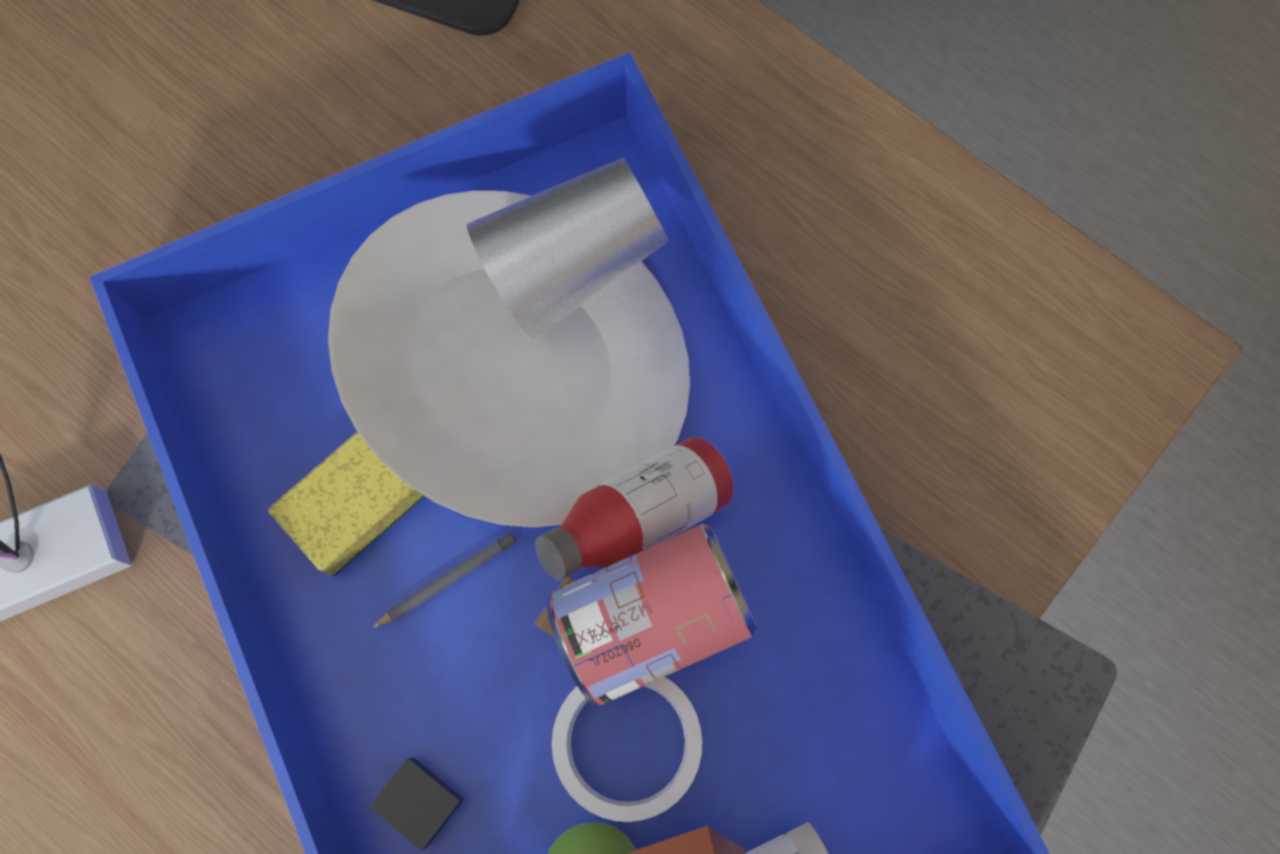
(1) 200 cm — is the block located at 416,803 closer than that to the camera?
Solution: yes
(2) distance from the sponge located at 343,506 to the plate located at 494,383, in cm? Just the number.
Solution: 13.0
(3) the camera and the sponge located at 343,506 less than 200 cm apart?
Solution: yes
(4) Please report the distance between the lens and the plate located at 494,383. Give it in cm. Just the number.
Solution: 80.6
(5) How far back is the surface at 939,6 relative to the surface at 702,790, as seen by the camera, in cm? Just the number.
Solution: 93.4
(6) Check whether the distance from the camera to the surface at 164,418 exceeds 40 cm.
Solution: yes
